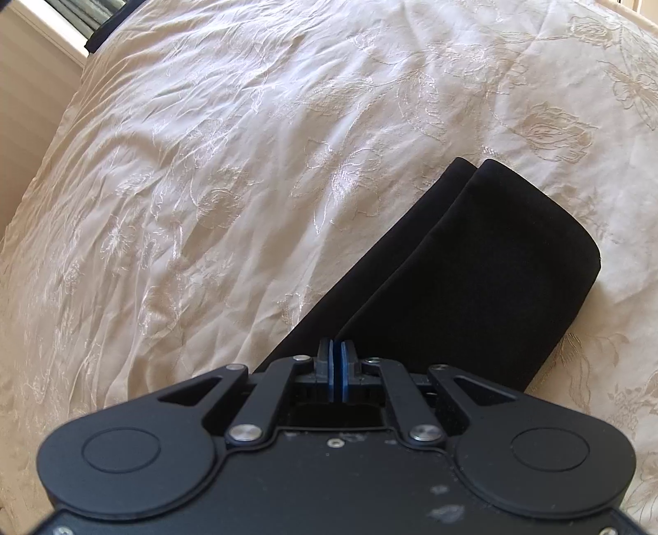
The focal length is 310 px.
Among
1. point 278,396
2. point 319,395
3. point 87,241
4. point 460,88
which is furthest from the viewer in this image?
point 87,241

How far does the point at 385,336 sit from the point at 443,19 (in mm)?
297

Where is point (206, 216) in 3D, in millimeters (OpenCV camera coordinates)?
(-106, -44, 227)

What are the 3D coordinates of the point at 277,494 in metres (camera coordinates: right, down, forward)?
(-0.010, 0.037, 0.040)

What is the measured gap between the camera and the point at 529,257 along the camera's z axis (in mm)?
124

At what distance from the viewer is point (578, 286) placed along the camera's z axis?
118mm

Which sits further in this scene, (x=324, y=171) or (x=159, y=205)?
(x=159, y=205)

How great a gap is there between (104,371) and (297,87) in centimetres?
33.1

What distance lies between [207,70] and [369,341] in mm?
404

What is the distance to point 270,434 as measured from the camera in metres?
0.056

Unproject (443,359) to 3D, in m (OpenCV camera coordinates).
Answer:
(0.048, 0.040, 0.129)

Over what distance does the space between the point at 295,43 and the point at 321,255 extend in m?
0.257

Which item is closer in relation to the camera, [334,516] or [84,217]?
[334,516]

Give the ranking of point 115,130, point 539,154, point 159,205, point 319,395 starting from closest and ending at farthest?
point 319,395, point 539,154, point 159,205, point 115,130

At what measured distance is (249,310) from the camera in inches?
7.66

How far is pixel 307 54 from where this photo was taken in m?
0.251

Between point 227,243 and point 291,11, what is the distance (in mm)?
347

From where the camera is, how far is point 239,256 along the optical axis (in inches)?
8.15

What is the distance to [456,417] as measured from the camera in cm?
6.5

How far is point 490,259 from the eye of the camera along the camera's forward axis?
0.131 meters

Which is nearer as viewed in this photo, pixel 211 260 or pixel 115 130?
pixel 211 260

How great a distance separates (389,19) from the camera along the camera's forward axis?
9.13 inches

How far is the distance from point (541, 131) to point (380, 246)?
14.0cm
